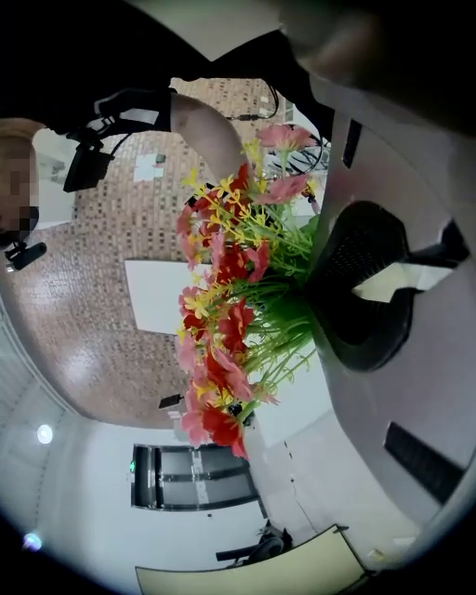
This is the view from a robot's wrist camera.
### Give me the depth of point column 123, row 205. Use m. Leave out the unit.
1.08

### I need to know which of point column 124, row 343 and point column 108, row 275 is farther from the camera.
point column 124, row 343

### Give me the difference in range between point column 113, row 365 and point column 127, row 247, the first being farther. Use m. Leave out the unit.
0.51

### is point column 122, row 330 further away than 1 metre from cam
yes

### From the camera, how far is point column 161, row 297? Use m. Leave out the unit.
1.46

